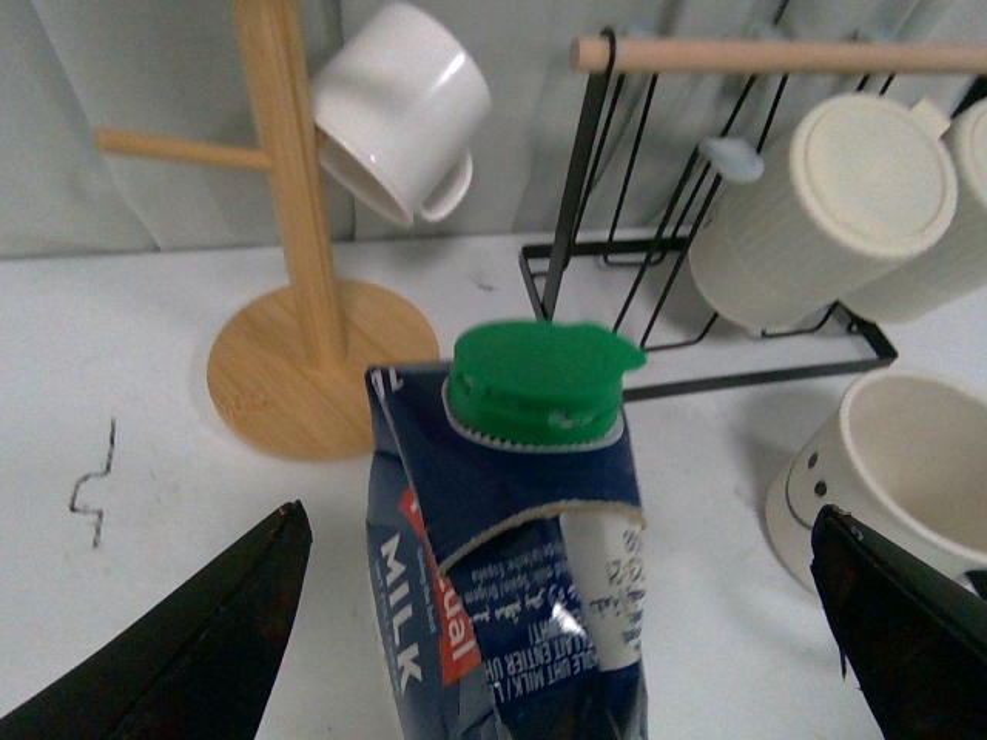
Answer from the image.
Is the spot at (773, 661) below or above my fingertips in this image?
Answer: below
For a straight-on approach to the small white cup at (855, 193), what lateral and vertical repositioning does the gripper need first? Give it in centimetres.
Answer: 13.6 centimeters right; 1.2 centimeters up
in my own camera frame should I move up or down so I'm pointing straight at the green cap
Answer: up
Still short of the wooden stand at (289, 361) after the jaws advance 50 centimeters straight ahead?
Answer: no
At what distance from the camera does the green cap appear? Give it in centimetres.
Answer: about 10.0 centimeters
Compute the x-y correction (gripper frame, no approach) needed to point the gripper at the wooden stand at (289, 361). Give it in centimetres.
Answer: 12.0 centimeters left; 9.0 centimeters down
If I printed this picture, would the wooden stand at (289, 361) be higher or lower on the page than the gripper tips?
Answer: higher
